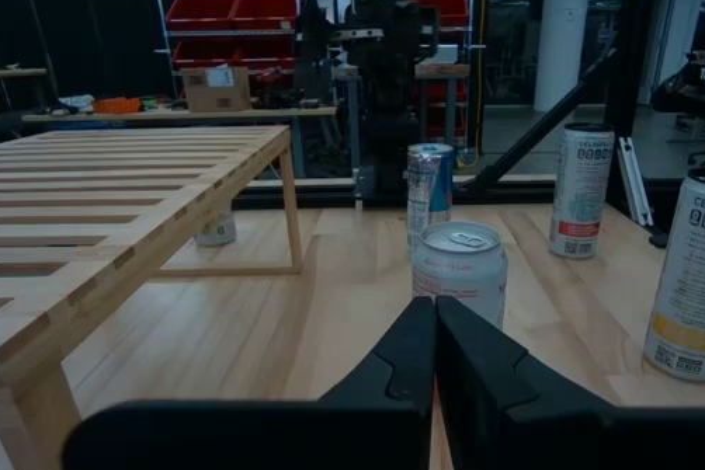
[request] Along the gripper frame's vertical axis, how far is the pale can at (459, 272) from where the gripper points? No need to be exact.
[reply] Go 0.06 metres down.
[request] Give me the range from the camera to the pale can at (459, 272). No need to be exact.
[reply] The depth is 0.28 metres.
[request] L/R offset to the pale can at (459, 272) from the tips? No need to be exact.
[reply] 0.03 metres right.
